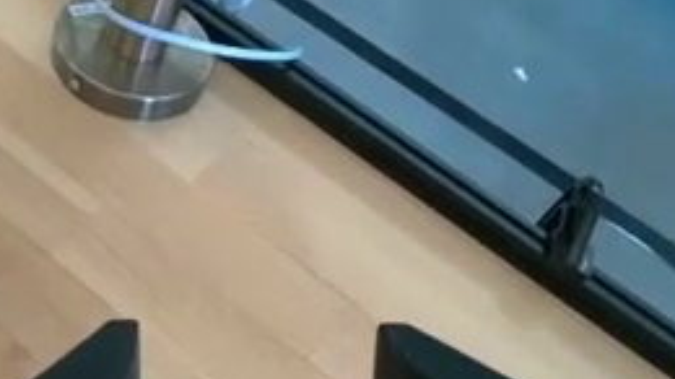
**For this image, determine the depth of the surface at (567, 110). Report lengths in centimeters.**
I'd estimate 223.0 centimeters.

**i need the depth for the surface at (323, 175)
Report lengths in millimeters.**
It's roughly 514 millimeters from the lens.

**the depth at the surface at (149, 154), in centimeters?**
Around 47.1 centimeters.

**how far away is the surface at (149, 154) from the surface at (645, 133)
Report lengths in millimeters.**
About 2019 millimeters, straight-line.

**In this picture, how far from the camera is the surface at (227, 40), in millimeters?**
It's about 540 millimeters away.

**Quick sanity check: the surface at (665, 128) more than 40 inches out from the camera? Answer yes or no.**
yes

